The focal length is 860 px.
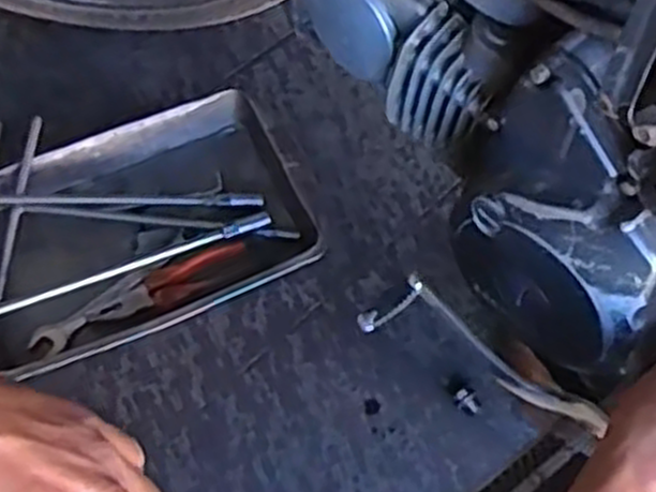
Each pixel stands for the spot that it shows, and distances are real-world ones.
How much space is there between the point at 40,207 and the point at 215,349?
23.8cm

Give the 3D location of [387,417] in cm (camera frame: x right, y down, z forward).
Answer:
(5.4, 15.4, 77.4)

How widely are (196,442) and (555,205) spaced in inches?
17.67

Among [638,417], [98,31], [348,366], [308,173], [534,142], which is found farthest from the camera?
[98,31]

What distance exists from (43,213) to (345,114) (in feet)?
1.112

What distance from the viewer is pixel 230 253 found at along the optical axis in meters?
0.849

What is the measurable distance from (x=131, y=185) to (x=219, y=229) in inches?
5.94

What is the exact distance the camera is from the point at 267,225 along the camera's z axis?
855 mm

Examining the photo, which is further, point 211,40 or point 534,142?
point 211,40

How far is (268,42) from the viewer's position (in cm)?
101.9

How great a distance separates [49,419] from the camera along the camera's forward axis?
314 millimetres

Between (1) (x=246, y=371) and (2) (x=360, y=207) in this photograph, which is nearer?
(1) (x=246, y=371)

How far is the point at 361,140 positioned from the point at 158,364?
33.0cm

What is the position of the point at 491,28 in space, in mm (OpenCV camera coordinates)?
(93, -124, 484)

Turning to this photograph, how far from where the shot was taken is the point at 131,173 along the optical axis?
0.928 metres

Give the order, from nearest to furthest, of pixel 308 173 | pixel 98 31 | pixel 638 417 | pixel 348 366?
pixel 638 417, pixel 348 366, pixel 308 173, pixel 98 31

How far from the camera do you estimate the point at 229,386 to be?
79.4cm

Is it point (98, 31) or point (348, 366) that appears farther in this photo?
point (98, 31)

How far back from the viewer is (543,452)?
1.437 ft

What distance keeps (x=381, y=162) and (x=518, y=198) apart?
1.588 ft

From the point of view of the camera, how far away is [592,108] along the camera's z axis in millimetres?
415

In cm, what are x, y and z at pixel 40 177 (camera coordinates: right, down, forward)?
(-29.8, -7.1, 88.7)

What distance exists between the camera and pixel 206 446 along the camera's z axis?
765 mm
